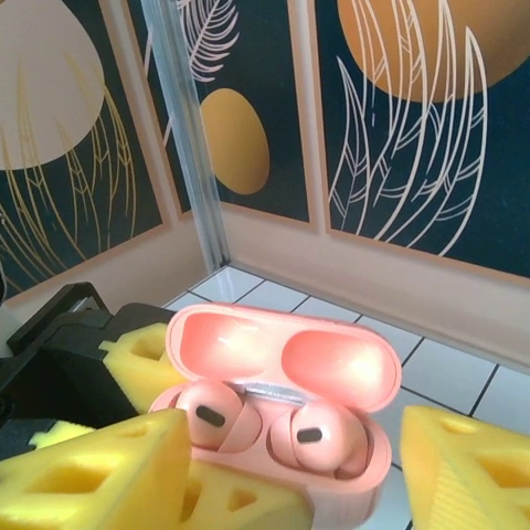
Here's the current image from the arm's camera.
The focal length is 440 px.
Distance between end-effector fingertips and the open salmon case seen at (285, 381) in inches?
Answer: 0.7 inches
